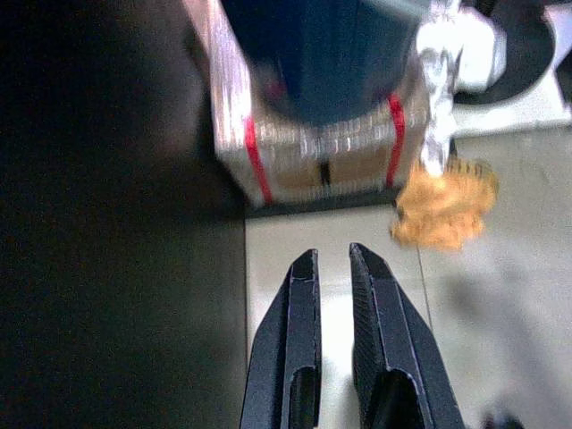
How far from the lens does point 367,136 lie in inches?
20.90

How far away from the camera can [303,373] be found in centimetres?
7.1

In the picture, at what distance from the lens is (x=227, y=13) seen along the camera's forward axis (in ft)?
1.320

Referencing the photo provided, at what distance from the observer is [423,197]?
0.706 m

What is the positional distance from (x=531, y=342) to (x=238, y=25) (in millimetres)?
714

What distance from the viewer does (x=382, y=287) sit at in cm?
8.5

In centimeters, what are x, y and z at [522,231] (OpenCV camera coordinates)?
(47.1, 3.2, 72.6)

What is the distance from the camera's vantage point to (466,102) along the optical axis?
758mm

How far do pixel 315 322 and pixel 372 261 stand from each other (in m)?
0.025

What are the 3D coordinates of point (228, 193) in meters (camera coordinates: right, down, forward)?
(-0.105, -0.038, 0.657)

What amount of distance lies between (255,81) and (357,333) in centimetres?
47.9

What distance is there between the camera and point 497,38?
703mm

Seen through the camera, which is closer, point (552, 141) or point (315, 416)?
point (315, 416)

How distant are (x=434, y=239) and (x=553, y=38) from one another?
0.510m

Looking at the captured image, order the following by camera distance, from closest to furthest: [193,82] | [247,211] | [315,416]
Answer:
[315,416] → [193,82] → [247,211]

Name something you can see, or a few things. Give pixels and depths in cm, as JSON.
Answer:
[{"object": "wrapped box", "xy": [315, 147], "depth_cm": 54.5}]

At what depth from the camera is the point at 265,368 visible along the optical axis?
71 millimetres
